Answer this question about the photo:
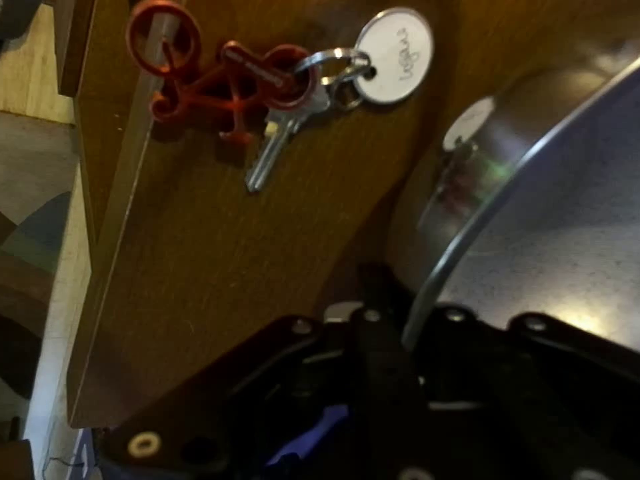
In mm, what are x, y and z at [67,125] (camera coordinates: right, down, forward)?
(-827, -375, 1564)

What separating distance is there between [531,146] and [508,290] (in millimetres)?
106

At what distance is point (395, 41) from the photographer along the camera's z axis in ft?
0.569

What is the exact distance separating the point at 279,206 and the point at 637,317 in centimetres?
15.6

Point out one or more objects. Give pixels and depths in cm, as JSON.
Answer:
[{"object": "round white tag", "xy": [396, 57], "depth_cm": 17.7}, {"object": "silver bowl", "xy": [585, 220], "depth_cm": 18.8}, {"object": "red bicycle charm", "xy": [264, 72], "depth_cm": 15.4}]

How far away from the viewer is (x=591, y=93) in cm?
10.2

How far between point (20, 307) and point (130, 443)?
7.044 ft

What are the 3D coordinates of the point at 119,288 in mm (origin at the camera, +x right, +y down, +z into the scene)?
(-78, 19, 186)

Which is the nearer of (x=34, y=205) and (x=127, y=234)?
(x=127, y=234)

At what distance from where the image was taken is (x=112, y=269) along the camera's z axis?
0.180m

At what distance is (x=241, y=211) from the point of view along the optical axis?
187 millimetres

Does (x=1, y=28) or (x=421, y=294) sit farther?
(x=1, y=28)

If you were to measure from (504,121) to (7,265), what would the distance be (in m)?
2.028

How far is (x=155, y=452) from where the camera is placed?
0.266 ft

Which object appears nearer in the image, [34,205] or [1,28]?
[1,28]

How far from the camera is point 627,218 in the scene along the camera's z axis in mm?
189

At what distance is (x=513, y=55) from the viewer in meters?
0.200

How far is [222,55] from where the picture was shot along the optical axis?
0.148 m
